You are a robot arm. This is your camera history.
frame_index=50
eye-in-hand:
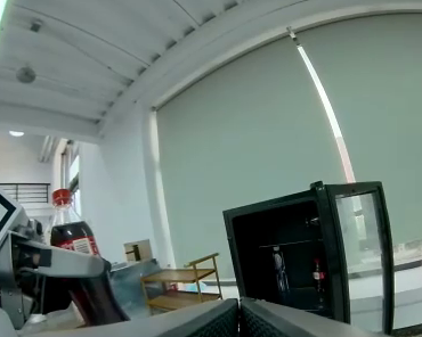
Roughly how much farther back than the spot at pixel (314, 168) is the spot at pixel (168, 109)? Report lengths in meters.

The camera's distance to the spot at pixel (168, 109) is greater than its distance to the spot at pixel (314, 168) by 1.09 meters.

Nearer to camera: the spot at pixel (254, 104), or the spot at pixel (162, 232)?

Of the spot at pixel (254, 104) and the spot at pixel (162, 232), the one in front from the camera's view is the spot at pixel (254, 104).

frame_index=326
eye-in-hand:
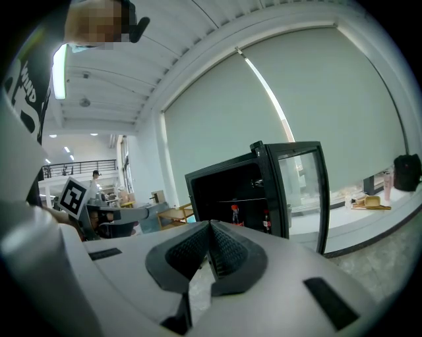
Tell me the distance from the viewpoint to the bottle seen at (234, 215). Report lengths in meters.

The bottle seen at (234, 215) sits 0.46 meters from the camera.

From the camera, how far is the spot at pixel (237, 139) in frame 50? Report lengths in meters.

From where the picture was taken, the spot at pixel (237, 139) in frame 50 is about 1.56 meters away.

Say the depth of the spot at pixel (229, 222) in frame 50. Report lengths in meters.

The spot at pixel (229, 222) in frame 50 appears at a camera distance of 0.63 meters.

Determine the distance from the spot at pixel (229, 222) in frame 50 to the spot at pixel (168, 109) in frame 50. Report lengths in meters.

A straight line from the spot at pixel (229, 222) in frame 50 to the spot at pixel (168, 109) in frame 50 would be 1.96 meters long.

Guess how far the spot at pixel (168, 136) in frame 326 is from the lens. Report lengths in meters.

Judging by eye, the spot at pixel (168, 136) in frame 326 is 1.82 meters from the camera.

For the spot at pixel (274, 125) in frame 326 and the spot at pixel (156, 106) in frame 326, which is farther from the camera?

Between the spot at pixel (274, 125) in frame 326 and the spot at pixel (156, 106) in frame 326, the object deeper in the scene is the spot at pixel (156, 106) in frame 326.

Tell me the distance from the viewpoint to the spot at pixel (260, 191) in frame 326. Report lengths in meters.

Along the camera's viewing axis, the spot at pixel (260, 191) in frame 326 is 0.35 meters out.

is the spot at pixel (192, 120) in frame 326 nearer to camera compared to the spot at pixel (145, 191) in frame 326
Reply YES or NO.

YES.

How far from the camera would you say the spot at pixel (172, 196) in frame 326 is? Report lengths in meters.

The estimated depth of the spot at pixel (172, 196) in frame 326 from the camera is 1.65 meters.

